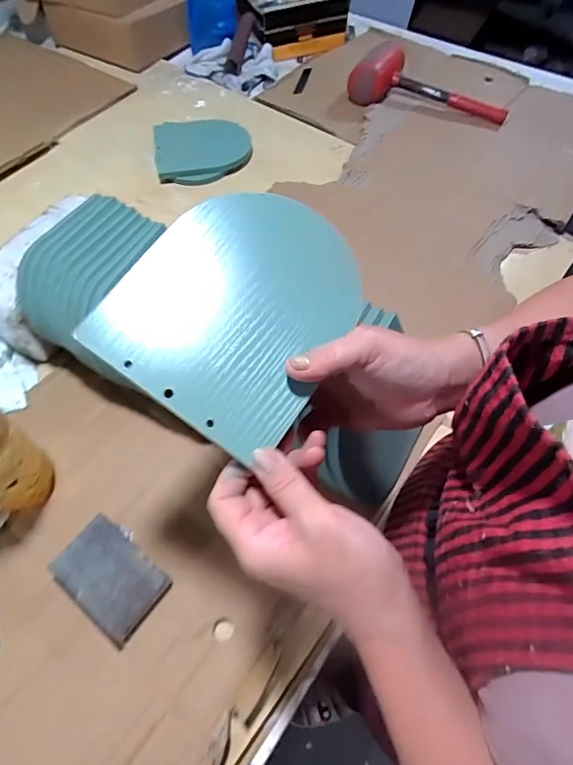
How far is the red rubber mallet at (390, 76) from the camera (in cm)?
85.6
